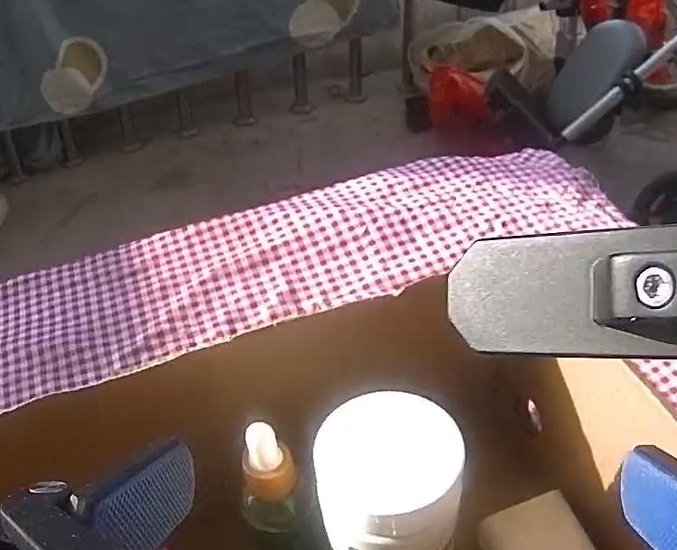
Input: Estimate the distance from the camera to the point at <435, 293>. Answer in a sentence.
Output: Its depth is about 27.7 cm.
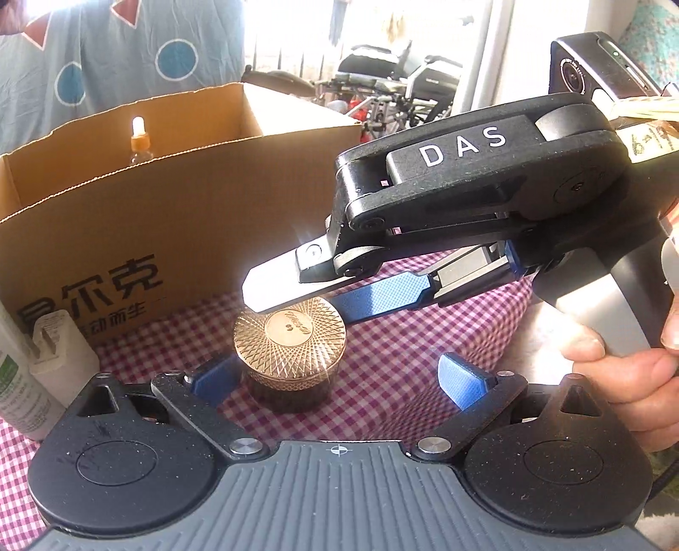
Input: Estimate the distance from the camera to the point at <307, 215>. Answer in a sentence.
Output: Its depth is about 21.4 cm.
